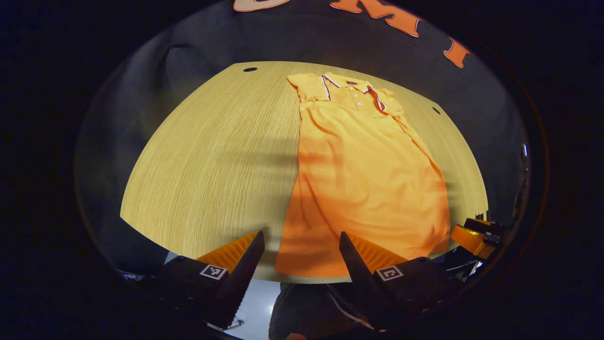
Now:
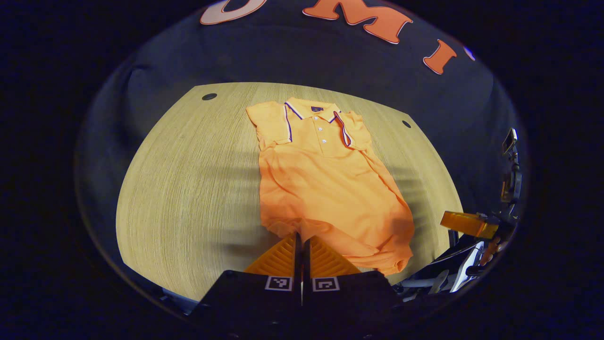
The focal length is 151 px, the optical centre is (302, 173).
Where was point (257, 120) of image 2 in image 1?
[297, 83]
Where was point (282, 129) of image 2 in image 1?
[321, 91]
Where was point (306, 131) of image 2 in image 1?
[343, 95]
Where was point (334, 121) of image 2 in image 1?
[368, 93]
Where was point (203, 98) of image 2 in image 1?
[244, 70]
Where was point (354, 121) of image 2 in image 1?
[386, 95]
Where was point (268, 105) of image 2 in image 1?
[306, 75]
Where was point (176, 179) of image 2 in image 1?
[213, 123]
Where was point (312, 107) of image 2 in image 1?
[347, 81]
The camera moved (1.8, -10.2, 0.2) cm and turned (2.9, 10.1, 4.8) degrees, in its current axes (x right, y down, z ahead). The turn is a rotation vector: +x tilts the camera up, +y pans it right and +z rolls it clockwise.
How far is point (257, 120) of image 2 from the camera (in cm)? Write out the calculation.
Same point in image 1: (297, 83)
Lens distortion: too large to triangulate
Estimated depth ≈ 35.5 cm
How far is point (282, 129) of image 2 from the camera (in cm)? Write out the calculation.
Same point in image 1: (321, 91)
Lens distortion: too large to triangulate
Estimated depth ≈ 34.7 cm
